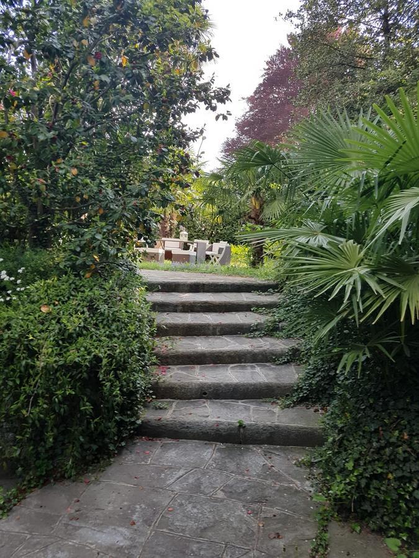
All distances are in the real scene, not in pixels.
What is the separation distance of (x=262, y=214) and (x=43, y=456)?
575cm

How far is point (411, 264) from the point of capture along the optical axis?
2170mm

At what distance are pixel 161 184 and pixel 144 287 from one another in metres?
1.10

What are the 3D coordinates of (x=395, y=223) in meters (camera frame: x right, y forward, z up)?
(1.05, 2.20, 0.31)

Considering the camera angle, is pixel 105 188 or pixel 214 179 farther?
pixel 214 179

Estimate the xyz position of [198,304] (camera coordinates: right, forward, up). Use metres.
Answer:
(-0.14, 5.30, -0.34)

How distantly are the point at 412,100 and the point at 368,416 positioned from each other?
2.19 metres

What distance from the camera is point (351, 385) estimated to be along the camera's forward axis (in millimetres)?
2732

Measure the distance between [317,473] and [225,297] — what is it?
10.4 feet

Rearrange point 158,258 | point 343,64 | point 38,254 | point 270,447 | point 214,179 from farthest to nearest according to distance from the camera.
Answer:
point 158,258, point 343,64, point 214,179, point 38,254, point 270,447

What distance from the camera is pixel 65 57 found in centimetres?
334

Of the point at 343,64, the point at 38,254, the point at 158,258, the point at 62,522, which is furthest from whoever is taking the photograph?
the point at 158,258

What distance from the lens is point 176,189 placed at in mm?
5160

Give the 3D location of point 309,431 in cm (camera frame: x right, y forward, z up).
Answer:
(78, 307, -120)

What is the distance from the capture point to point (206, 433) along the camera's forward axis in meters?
3.16

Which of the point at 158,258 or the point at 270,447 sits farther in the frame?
the point at 158,258

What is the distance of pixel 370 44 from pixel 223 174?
695 centimetres

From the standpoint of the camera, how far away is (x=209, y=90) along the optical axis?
4207 millimetres

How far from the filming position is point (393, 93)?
7.37m

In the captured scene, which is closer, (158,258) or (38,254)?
(38,254)

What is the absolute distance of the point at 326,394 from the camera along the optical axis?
11.3 ft

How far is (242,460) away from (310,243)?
5.52 feet

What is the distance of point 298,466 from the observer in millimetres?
2846
